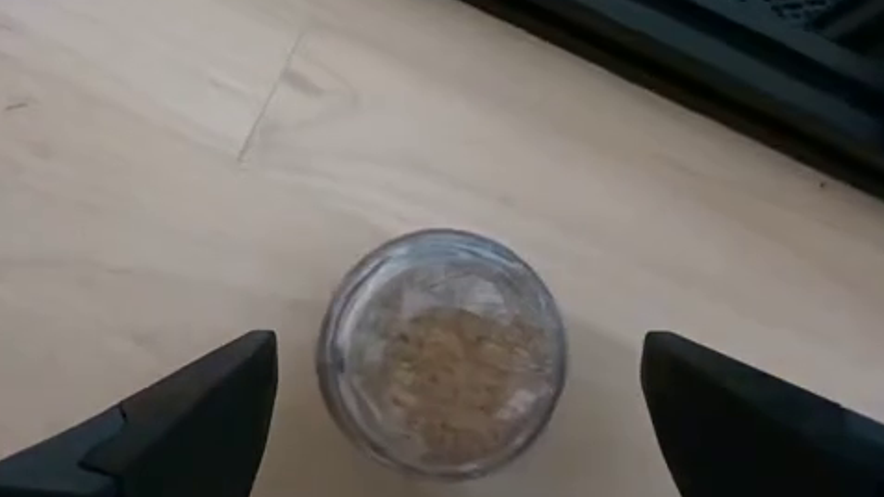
The small round jar sideways from the fingers: how far? Give it in inches. -> About 0.2 inches to the left.
Do the fingers need to come up or go down in the wrist cam's view to aim at the small round jar? -> It has to go up to point at the small round jar.
